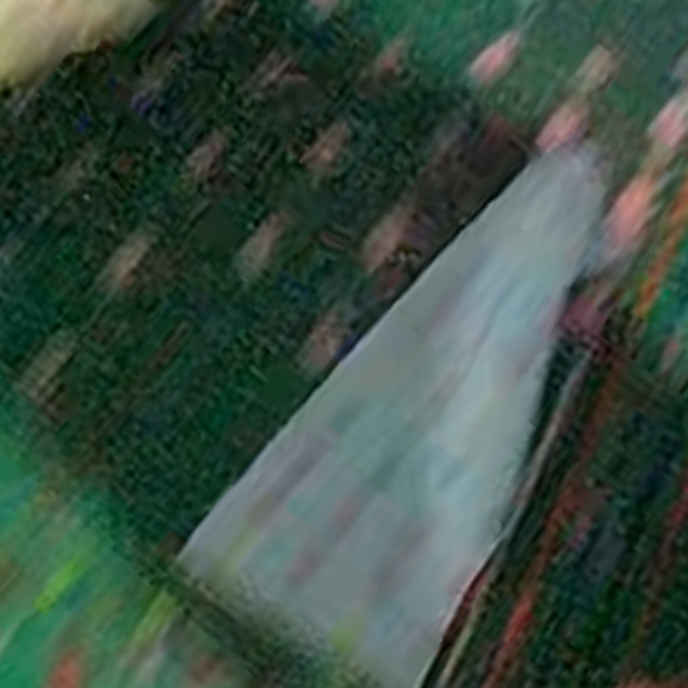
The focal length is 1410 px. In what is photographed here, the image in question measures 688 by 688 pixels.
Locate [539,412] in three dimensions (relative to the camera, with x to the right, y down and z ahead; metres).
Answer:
(0.086, 0.030, 0.623)

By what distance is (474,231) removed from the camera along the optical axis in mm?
701

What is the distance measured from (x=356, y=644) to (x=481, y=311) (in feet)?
0.59

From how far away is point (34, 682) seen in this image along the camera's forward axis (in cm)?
52.3

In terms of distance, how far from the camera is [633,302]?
0.69 metres

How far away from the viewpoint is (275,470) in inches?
23.74

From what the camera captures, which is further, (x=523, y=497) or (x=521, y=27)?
(x=521, y=27)

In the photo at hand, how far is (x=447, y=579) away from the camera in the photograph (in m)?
0.57

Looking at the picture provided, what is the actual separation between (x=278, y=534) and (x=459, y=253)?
17.8cm

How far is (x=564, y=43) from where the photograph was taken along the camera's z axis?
772 mm

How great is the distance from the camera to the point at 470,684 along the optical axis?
0.54 m

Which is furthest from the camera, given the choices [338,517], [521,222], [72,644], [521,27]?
[521,27]

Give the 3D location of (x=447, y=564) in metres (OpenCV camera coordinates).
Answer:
(0.042, 0.089, 0.570)

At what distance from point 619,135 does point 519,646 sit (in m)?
0.31

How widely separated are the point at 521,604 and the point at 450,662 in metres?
0.04

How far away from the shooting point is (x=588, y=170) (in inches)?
28.96

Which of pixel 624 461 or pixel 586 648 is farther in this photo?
pixel 624 461

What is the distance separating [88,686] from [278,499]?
11.8 centimetres

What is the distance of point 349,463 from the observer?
0.60 meters

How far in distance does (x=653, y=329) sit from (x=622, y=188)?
9.6 cm

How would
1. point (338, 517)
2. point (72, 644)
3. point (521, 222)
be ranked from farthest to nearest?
point (521, 222), point (338, 517), point (72, 644)

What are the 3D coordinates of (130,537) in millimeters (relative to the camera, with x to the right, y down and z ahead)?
(-87, 79, 572)

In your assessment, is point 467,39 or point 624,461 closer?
point 624,461
